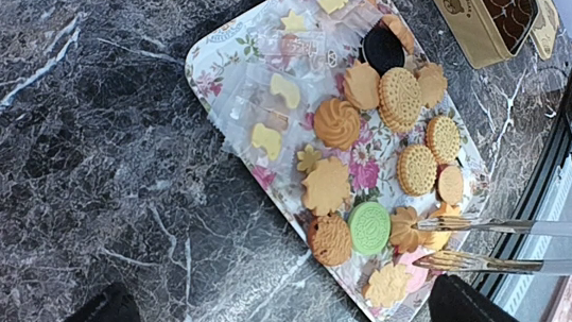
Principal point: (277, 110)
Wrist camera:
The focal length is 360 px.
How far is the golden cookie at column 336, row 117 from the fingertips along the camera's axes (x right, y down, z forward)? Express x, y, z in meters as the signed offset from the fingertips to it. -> (0.043, -0.049, 0.183)
